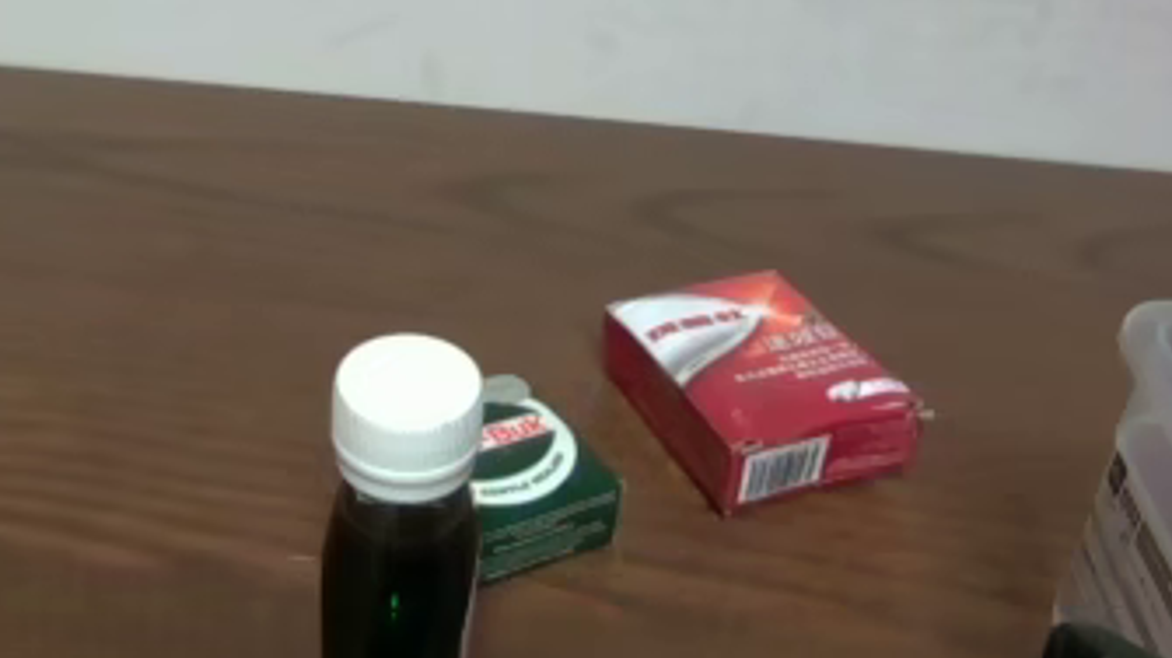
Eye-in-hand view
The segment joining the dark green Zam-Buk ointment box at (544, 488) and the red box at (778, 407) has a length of 8.2 cm.
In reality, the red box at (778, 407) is 7.6 cm wide.
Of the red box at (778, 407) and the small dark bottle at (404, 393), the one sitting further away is the red box.
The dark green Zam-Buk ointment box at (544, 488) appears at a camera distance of 32.3 cm.
